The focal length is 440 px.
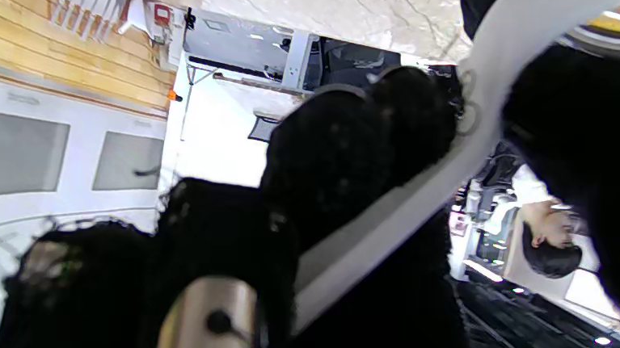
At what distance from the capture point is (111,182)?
0.899 meters

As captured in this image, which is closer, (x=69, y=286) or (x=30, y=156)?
(x=69, y=286)

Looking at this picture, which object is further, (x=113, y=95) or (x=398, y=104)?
(x=113, y=95)

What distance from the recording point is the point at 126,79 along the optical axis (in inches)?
35.53

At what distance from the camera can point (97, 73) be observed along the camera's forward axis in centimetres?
79.2

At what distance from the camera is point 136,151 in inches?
38.99

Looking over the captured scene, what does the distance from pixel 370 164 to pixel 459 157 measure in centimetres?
2.0

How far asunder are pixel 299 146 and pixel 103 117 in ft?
2.853

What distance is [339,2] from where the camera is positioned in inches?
26.13

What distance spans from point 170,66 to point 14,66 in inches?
20.12

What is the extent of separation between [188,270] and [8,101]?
0.685 metres

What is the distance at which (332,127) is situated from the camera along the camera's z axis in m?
0.077

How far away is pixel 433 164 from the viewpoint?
0.086 meters

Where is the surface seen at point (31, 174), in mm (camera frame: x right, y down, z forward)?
(-442, 1, 655)

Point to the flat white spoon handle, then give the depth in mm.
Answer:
(474,111), 89 mm

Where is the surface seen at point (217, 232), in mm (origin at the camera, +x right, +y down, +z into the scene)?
(-13, 8, 63)

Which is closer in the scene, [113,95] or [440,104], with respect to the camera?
[440,104]

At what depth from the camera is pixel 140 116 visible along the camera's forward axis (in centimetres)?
98.3
